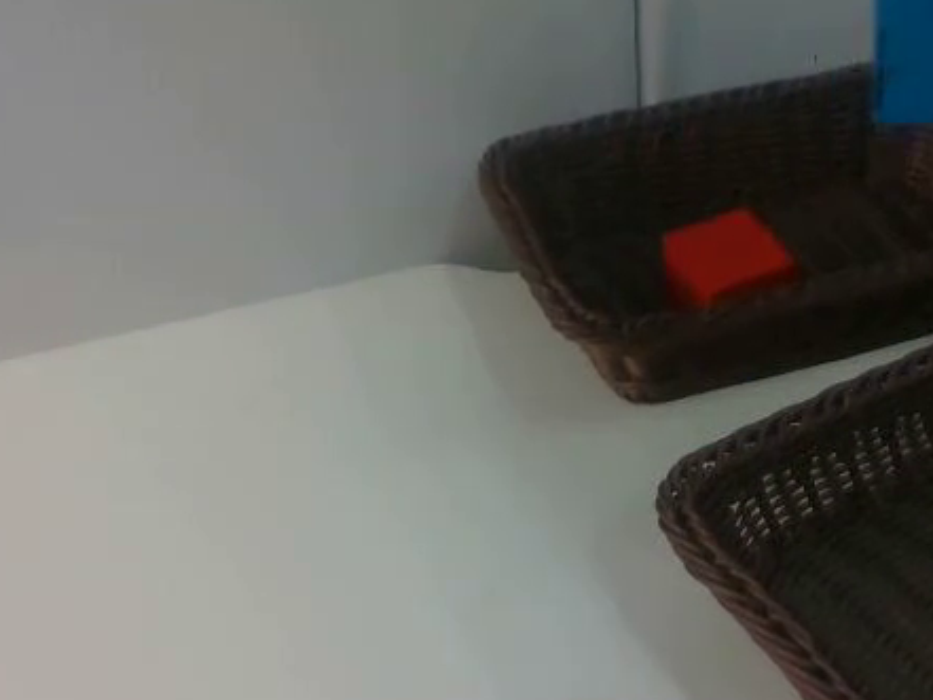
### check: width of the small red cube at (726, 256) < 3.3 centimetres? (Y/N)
N

